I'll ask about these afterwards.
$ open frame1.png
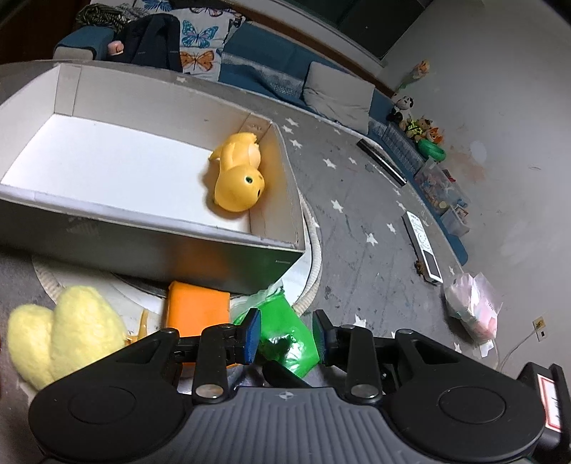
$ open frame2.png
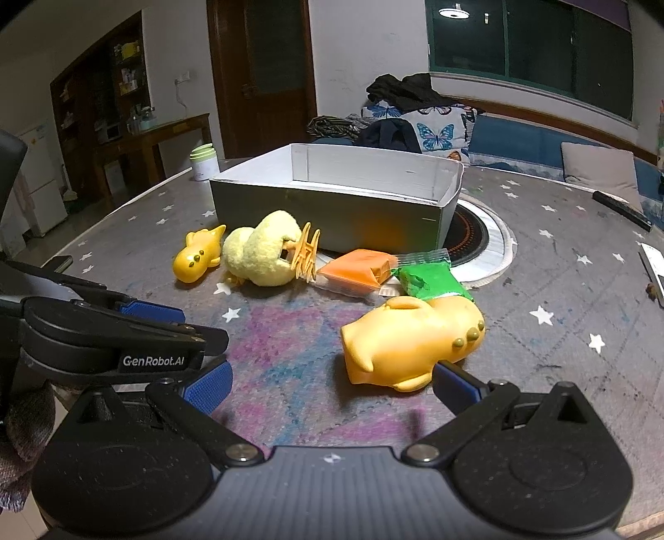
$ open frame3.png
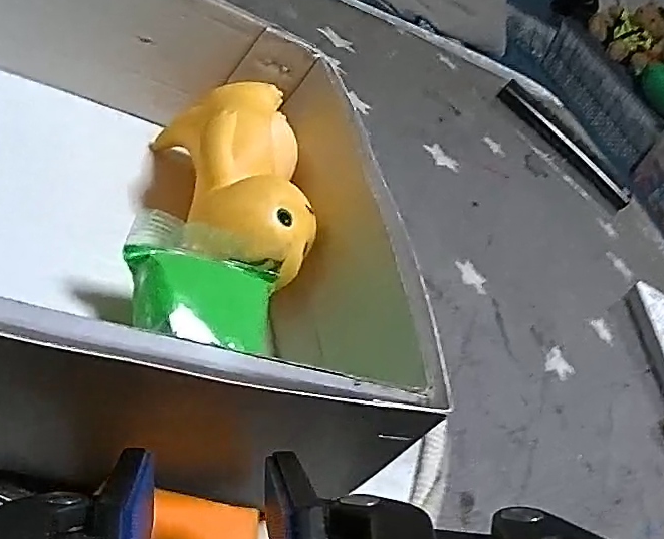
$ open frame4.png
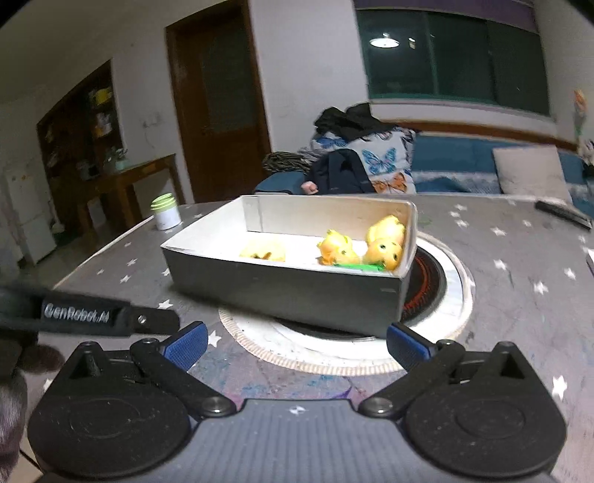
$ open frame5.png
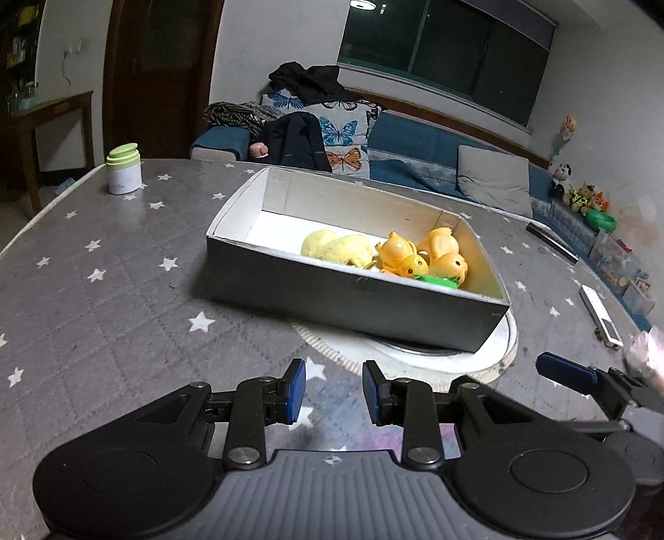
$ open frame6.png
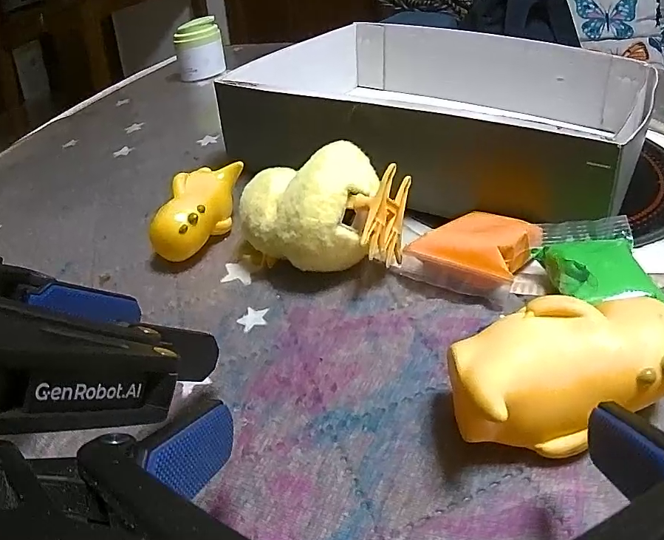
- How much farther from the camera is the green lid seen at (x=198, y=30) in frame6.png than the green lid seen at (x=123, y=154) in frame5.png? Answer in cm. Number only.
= 26.6
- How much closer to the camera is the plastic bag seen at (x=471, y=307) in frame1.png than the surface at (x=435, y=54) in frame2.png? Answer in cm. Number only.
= 154.3
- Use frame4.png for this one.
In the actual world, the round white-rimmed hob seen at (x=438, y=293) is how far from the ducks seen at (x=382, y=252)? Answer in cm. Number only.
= 8.4
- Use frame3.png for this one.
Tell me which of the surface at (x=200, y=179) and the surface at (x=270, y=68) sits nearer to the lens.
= surface at (x=200, y=179)
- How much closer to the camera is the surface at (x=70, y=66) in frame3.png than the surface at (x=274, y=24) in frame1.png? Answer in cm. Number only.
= 116.6
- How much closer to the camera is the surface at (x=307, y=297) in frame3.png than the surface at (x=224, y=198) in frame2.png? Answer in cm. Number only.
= 7.8
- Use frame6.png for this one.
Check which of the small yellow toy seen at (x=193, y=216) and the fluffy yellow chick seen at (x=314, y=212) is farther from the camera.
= small yellow toy
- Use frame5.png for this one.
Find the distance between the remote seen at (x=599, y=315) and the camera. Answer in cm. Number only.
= 39.9
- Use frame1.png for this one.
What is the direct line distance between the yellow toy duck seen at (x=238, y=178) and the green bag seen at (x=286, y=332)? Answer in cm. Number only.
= 13.7
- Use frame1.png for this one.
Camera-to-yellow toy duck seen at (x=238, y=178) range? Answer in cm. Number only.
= 22.9
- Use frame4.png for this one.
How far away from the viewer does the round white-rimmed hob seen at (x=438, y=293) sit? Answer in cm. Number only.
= 28.4
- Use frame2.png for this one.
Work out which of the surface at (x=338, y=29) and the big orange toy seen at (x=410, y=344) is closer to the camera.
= big orange toy seen at (x=410, y=344)
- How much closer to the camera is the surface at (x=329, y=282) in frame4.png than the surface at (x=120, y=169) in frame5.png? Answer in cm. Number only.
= 14.9
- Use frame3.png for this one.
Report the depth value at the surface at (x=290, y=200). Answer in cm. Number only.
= 26.3
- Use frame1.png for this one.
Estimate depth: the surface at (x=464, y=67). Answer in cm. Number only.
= 155.5
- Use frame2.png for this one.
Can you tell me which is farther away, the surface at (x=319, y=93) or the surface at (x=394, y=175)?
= surface at (x=319, y=93)
